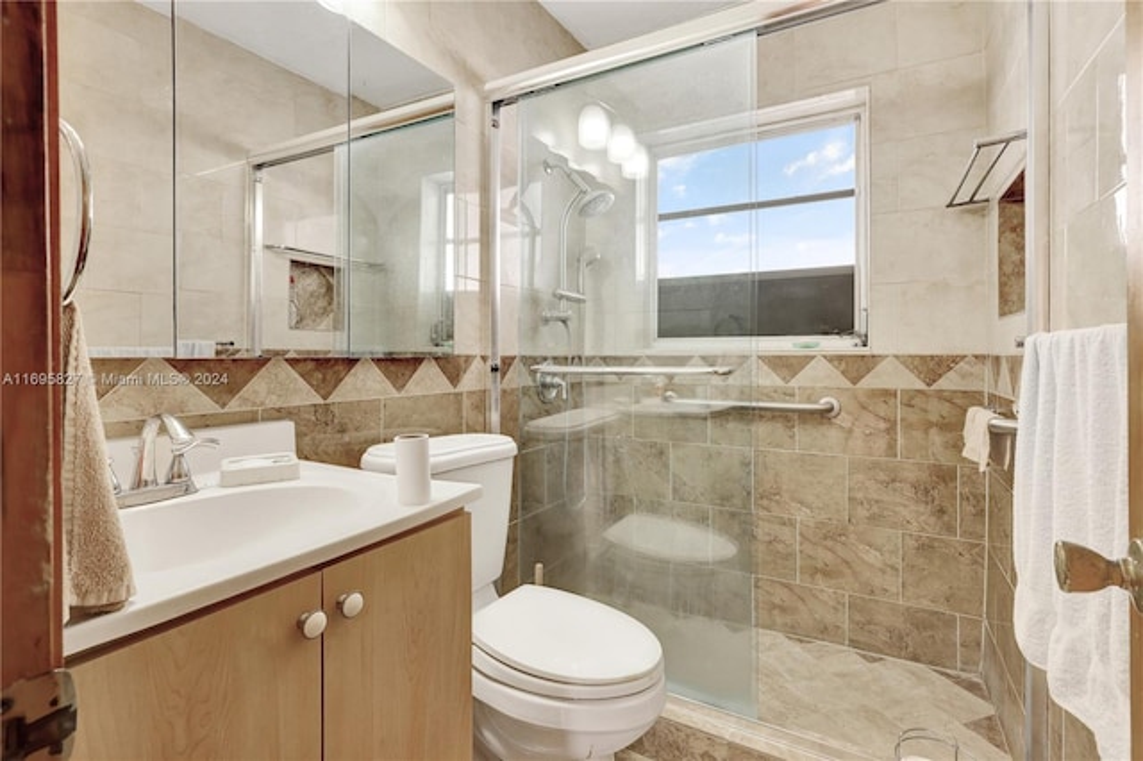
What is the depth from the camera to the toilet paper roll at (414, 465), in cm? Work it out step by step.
Edge pixels: (411, 434), (415, 506)
Real size parallel to the image plane ≈ 12.1 cm
Size in the image = √((415 − 411)² + (506 − 434)²) = 72 px
Focal length ≈ 550 px
Depth = focal length × real size ÷ size in the image = 550 × 12.1 ÷ 72 = 92.4 cm
